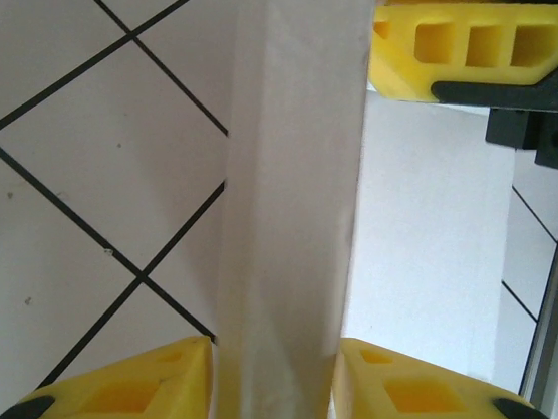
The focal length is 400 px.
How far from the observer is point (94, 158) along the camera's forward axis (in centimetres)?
20.6

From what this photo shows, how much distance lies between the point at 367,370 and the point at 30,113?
20.2cm

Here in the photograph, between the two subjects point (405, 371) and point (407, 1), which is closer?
point (405, 371)

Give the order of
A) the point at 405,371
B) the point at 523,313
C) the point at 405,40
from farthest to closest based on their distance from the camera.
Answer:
the point at 523,313
the point at 405,40
the point at 405,371

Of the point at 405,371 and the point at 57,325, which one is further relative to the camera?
the point at 57,325

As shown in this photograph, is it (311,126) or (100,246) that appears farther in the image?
(100,246)

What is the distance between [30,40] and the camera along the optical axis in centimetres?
20.2

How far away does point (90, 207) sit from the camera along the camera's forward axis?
0.20 m

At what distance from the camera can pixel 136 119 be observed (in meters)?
0.22

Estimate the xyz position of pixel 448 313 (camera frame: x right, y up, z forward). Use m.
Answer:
(0.129, -0.080, 0.306)

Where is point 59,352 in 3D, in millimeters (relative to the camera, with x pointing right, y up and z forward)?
(-102, -66, 179)

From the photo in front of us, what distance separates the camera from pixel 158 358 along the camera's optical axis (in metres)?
0.08

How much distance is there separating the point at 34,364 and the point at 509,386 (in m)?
0.35

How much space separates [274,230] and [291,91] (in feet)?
0.10

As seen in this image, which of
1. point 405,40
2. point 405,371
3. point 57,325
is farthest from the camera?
point 57,325

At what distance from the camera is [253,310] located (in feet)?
0.27

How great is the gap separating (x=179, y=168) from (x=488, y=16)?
169 mm

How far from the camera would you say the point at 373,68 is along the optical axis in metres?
0.12

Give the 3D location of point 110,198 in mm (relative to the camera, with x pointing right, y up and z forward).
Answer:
(-88, 6, 205)

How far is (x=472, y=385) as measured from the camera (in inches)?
2.69

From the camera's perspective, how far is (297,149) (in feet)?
0.28

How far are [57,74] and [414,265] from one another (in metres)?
0.26

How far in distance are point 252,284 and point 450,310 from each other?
270 millimetres
